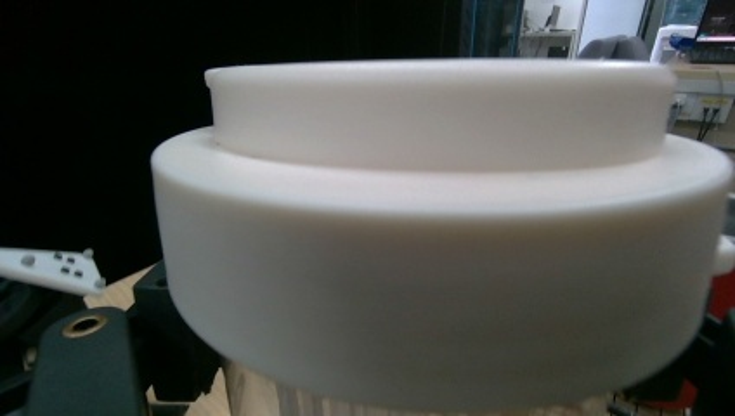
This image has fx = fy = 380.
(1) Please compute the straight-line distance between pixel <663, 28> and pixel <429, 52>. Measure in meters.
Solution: 3.60
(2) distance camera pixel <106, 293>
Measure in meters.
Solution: 0.39
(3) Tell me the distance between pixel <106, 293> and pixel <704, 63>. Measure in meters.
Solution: 1.82
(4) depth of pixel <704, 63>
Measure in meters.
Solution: 1.31
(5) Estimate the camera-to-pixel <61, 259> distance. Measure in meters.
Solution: 0.22
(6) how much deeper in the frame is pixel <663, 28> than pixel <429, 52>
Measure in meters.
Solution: 2.23
